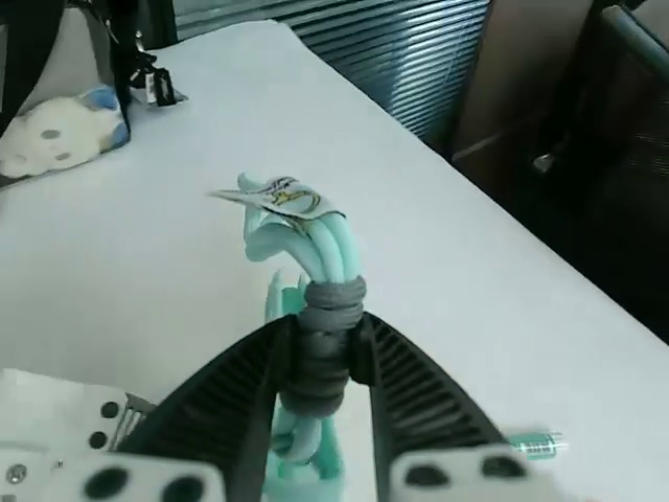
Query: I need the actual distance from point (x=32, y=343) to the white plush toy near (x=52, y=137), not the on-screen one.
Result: 0.200 metres.
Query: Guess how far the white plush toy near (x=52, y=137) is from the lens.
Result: 0.459 metres.
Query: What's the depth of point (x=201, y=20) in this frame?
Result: 0.701 metres.
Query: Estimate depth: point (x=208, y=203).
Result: 0.506 metres.
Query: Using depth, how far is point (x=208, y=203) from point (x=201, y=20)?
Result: 0.356 metres.
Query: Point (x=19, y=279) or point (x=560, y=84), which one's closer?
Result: Point (x=19, y=279).
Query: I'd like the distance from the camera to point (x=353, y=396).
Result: 0.407 metres.
